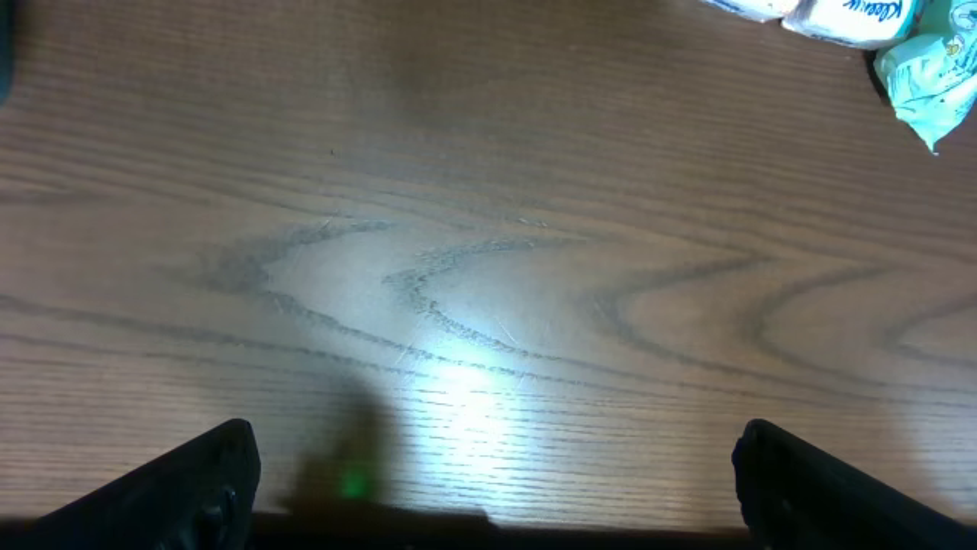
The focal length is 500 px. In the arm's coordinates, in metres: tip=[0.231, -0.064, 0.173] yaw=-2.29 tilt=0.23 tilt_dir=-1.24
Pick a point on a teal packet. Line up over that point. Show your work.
Teal packet: pixel (924, 67)
Going straight down, the gripper lands at: (451, 253)
Offset right in the picture ≈ 0.237 m
Offset up in the picture ≈ 0.098 m
Picture right, in the arm's axes = (cos(yaw), sin(yaw)) = (cos(-2.29), sin(-2.29)) = (-0.659, -0.752)
Picture up, in the arm's axes = (-sin(yaw), cos(yaw)) = (0.752, -0.659)
Move = offset right · picture right + offset up · picture up = 0.237 · (-0.659, -0.752) + 0.098 · (0.752, -0.659) = (-0.082, -0.243) m
Goal = tip + move = (0.231, -0.064) + (-0.082, -0.243) = (0.149, -0.307) m
Distance to move = √((-0.082)² + (-0.243)²) = 0.256 m
Lined up before the move (within 0.02 m)? 0.256 ≥ 0.02, so no
